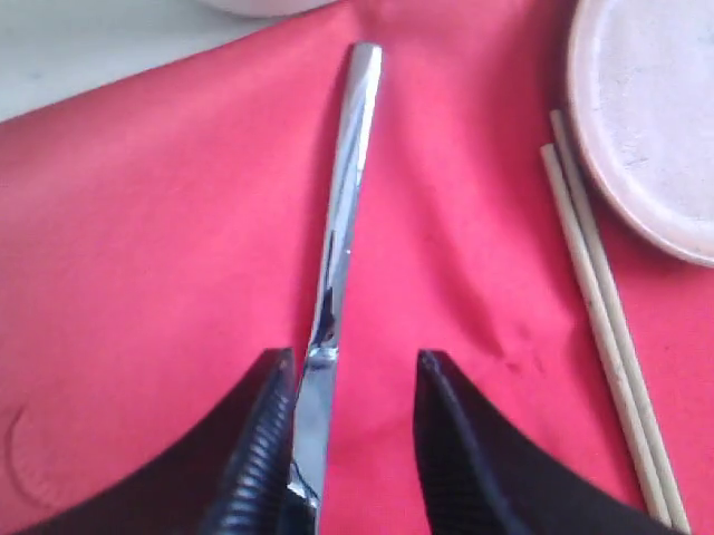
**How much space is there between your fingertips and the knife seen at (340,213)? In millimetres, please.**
92 mm

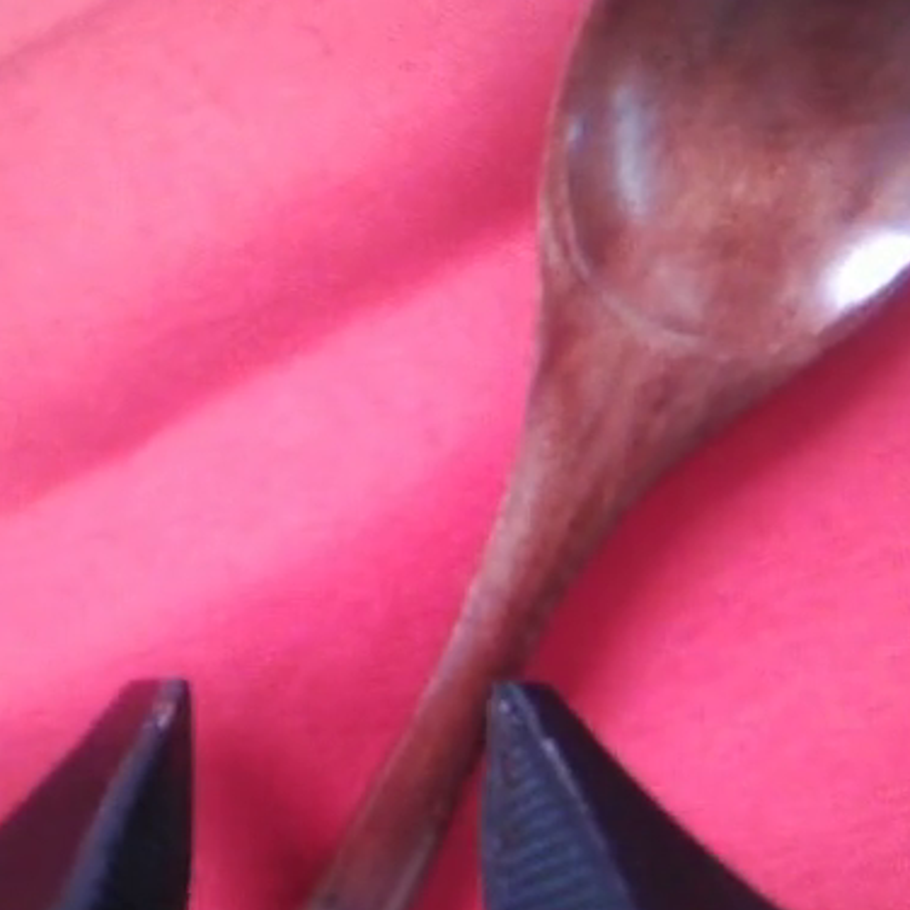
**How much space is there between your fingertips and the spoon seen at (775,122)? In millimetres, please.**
75 mm

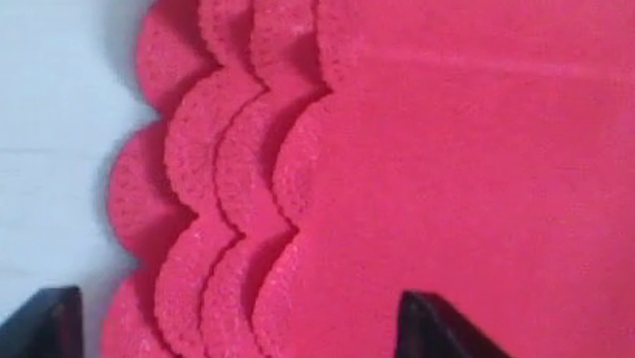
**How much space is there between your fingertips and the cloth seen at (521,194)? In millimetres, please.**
131 mm

